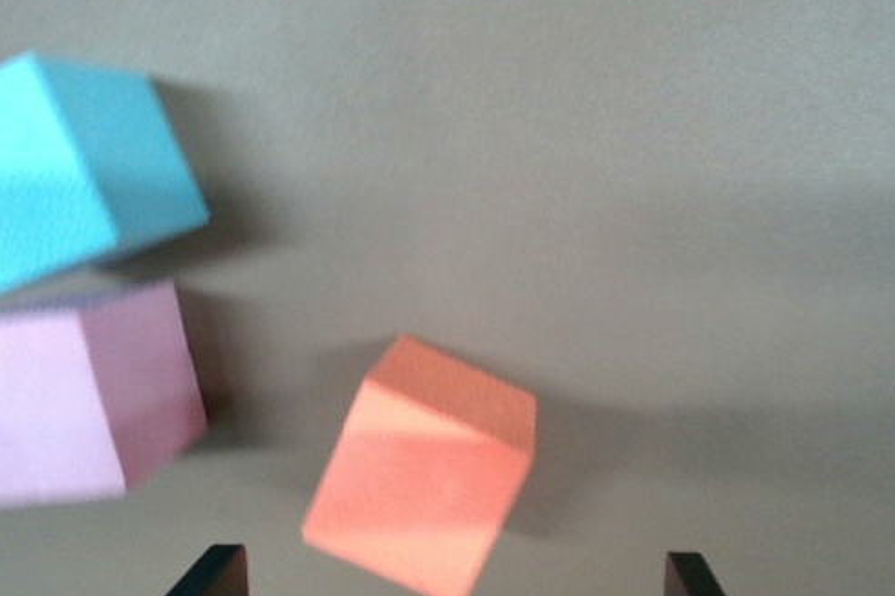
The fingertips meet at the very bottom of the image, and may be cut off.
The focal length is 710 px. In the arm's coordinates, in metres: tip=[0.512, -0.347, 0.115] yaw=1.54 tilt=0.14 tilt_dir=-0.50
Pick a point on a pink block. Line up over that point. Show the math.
Pink block: at (66, 403)
Going straight down, the gripper lands at: (482, 470)
Error right in the picture ≈ -0.139 m
Error up in the picture ≈ 0.021 m
Picture right, in the arm's axes = (cos(yaw), sin(yaw)) = (cos(1.54), sin(1.54)) = (0.031, 1.000)
Picture up, in the arm's axes = (-sin(yaw), cos(yaw)) = (-1.000, 0.031)
Move = error right × picture right + error up × picture up = -0.139 × (0.031, 1.000) + 0.021 × (-1.000, 0.031) = (-0.025, -0.138) m
New position = tip + move = (0.512, -0.347) + (-0.025, -0.138) = (0.487, -0.485) m
Length of the move = √((-0.025)² + (-0.138)²) = 0.140 m
Lined up already (within 0.02 m)? 0.140 ≥ 0.02, so no
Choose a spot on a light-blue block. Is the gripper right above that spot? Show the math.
Light-blue block: at (50, 167)
Going straight down, the gripper lands at: (482, 470)
Error right in the picture ≈ -0.128 m
Error up in the picture ≈ 0.098 m
Picture right, in the arm's axes = (cos(yaw), sin(yaw)) = (cos(1.54), sin(1.54)) = (0.031, 1.000)
Picture up, in the arm's axes = (-sin(yaw), cos(yaw)) = (-1.000, 0.031)
Move = error right × picture right + error up × picture up = -0.128 × (0.031, 1.000) + 0.098 × (-1.000, 0.031) = (-0.102, -0.125) m
New position = tip + move = (0.512, -0.347) + (-0.102, -0.125) = (0.410, -0.472) m
Length of the move = √((-0.102)² + (-0.125)²) = 0.161 m
Lined up (within 0.02 m)? 0.161 ≥ 0.02, so no
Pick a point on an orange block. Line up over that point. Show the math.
Orange block: at (432, 454)
Going straight down, the gripper lands at: (482, 470)
Error right in the picture ≈ -0.016 m
Error up in the picture ≈ 0.005 m
Picture right, in the arm's axes = (cos(yaw), sin(yaw)) = (cos(1.54), sin(1.54)) = (0.031, 1.000)
Picture up, in the arm's axes = (-sin(yaw), cos(yaw)) = (-1.000, 0.031)
Move = error right × picture right + error up × picture up = -0.016 × (0.031, 1.000) + 0.005 × (-1.000, 0.031) = (-0.005, -0.016) m
New position = tip + move = (0.512, -0.347) + (-0.005, -0.016) = (0.507, -0.363) m
Length of the move = √((-0.005)² + (-0.016)²) = 0.017 m
Lined up already (within 0.02 m)? 0.017 < 0.02, so yes
